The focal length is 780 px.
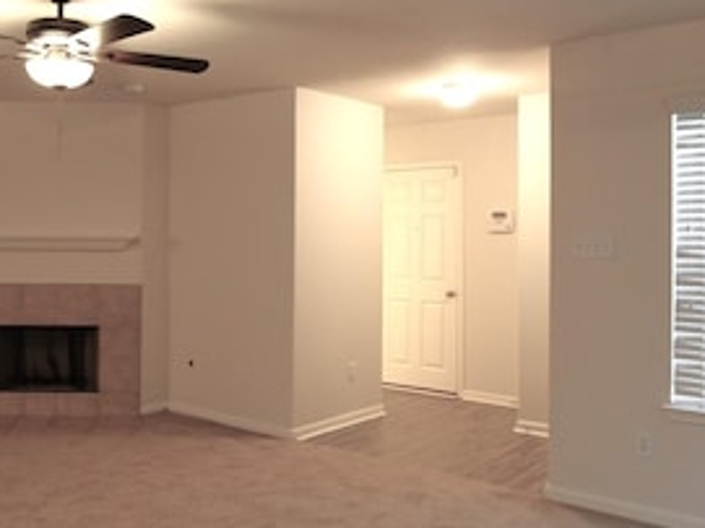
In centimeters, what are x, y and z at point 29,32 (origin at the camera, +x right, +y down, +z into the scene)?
(-142, -102, 319)

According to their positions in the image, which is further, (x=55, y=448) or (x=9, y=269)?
(x=9, y=269)

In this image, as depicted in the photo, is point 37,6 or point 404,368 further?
point 404,368

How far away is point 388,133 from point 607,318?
3773mm

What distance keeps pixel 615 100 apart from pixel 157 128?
352 cm

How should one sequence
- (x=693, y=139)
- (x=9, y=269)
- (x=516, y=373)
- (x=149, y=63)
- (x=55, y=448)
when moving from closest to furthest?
(x=149, y=63), (x=693, y=139), (x=55, y=448), (x=9, y=269), (x=516, y=373)

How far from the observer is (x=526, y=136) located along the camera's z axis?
238 inches

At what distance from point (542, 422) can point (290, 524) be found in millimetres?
2777

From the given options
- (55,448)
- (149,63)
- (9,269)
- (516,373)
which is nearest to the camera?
(149,63)

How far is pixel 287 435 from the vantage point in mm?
5667

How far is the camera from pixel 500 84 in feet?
18.6

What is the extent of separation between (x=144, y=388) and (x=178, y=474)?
5.51ft

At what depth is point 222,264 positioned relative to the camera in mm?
6036

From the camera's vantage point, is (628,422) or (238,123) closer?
(628,422)

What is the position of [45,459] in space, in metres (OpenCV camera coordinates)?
(-1.99, 1.26, 4.85)

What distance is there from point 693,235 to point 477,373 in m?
3.30

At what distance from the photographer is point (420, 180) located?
7620 mm

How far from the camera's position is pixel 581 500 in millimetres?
4562

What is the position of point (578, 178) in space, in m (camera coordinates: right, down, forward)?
(1.22, -0.49, 4.53)

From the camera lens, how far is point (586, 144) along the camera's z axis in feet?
14.8

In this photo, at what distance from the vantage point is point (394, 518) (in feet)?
13.7

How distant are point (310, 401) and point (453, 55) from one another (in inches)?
105

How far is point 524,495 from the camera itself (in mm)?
4679
